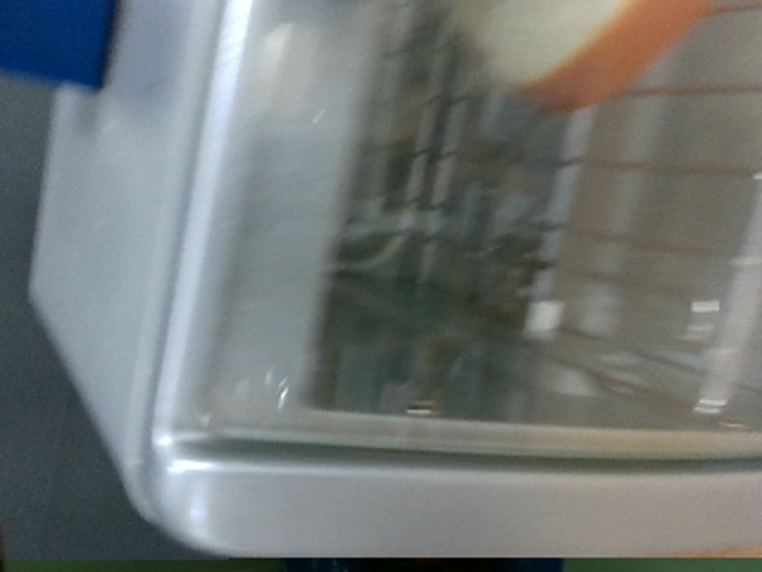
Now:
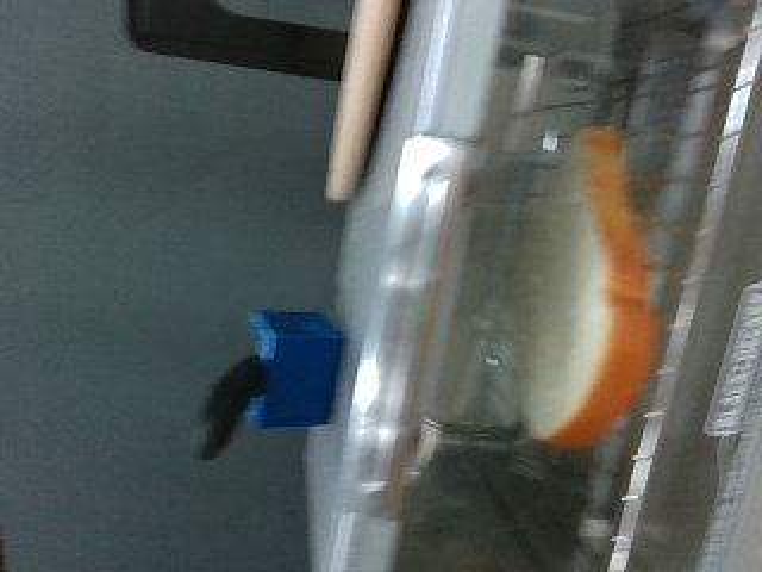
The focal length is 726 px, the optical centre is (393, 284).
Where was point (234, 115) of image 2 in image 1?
out of view
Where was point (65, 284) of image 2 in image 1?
out of view
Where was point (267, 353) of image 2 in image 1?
out of view
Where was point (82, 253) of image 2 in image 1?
out of view
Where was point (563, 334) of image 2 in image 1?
out of view
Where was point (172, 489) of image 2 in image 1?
out of view
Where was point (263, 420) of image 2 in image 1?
out of view
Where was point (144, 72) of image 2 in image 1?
out of view
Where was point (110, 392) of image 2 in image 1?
out of view
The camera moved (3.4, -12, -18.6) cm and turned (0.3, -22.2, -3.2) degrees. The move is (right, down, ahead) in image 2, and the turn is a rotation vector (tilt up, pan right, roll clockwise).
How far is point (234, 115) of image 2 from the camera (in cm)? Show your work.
In image 1: out of view, so can't triangulate
Depth ≈ 57.5 cm
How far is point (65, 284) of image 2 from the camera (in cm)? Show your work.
In image 1: out of view, so can't triangulate
Depth ≈ 62.0 cm
